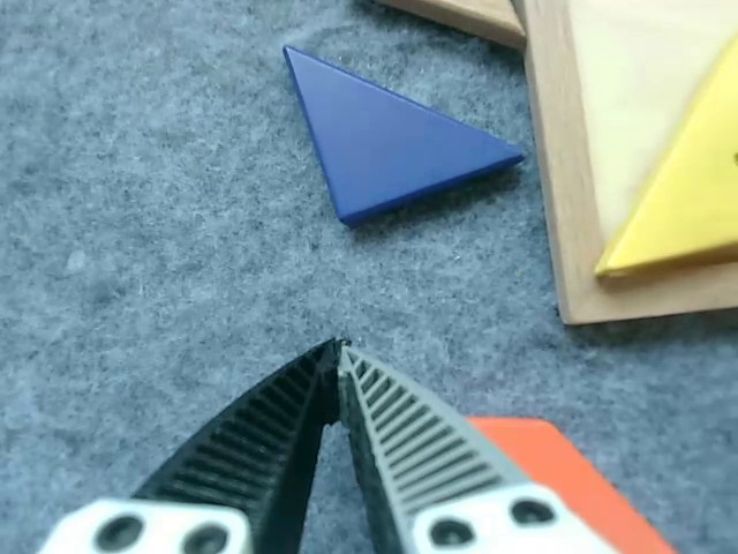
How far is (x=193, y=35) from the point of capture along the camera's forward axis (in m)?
0.14

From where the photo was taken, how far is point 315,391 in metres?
0.10

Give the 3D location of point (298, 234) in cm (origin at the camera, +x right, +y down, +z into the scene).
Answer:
(-1.8, -1.1, 13.6)

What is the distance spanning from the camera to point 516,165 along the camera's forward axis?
0.425 ft

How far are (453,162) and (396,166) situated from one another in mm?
14

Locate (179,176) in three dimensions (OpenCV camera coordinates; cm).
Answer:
(-5.1, -2.7, 14.0)

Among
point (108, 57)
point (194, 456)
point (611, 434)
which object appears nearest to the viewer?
point (194, 456)

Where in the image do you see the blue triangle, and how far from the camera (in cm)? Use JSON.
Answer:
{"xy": [386, 143], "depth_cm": 12.5}

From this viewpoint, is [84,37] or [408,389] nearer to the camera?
[408,389]

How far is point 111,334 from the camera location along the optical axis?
0.459ft

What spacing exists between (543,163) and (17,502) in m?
0.16

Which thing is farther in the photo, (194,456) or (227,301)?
(227,301)

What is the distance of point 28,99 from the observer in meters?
0.15

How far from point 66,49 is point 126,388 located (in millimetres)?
96

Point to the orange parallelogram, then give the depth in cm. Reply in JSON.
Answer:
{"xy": [577, 486], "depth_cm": 11.4}

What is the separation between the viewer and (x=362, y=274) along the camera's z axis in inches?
5.23

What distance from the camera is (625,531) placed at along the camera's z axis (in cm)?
11.2

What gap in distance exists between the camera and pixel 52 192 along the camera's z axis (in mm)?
144

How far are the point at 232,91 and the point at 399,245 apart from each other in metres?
0.06
